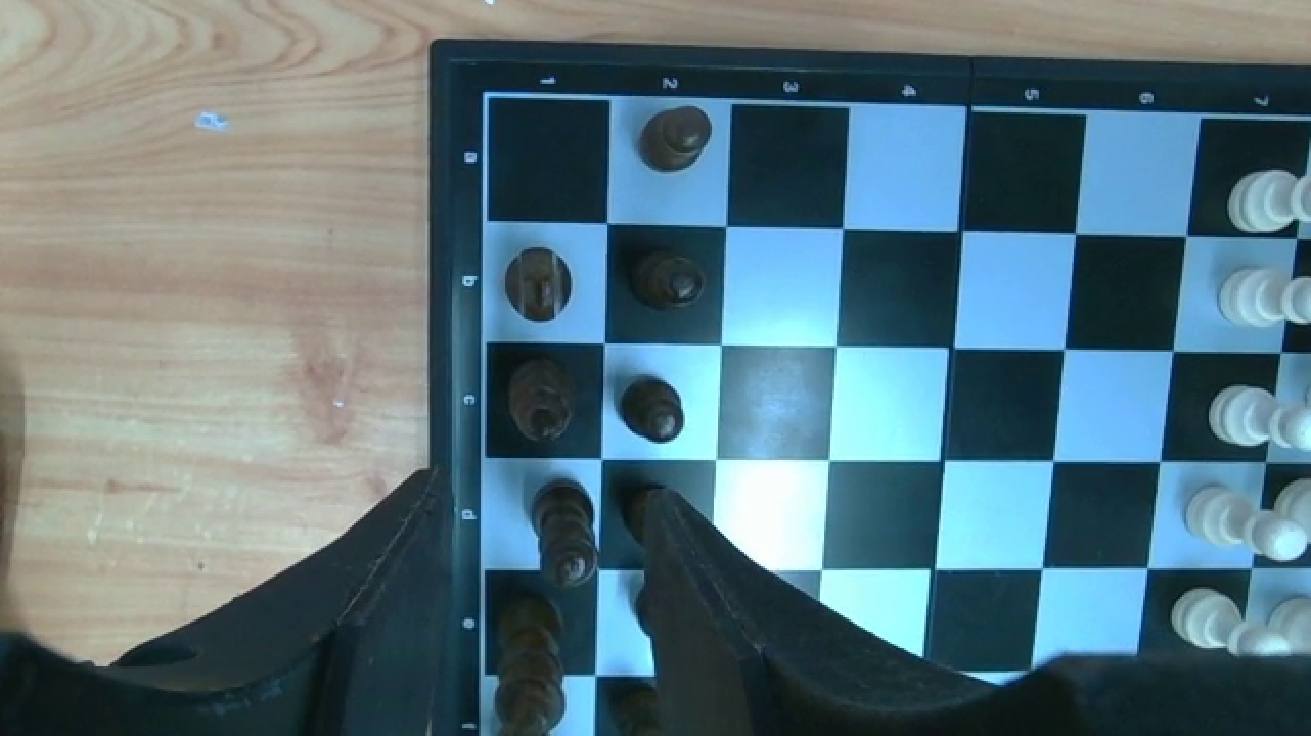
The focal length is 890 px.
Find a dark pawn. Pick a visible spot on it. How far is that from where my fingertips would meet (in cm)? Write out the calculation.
Where the fingertips would meet: pixel (545, 503), depth: about 14.9 cm
Dark pawn: pixel (561, 506), depth: about 23.1 cm
Ahead = object depth - fingertip depth = 23.1 - 14.9 = 8.2 cm
Right of the fingertips: about 0.4 cm
Down from the fingertips: about 1.1 cm
Straight-line distance = sqrt(ahead^2 + right^2 + down^2) = sqrt(8.2^2 + 0.4^2 + 1.1^2) = 8.3 cm
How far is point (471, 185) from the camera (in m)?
0.229
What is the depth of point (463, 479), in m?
0.241
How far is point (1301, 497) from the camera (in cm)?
24.4
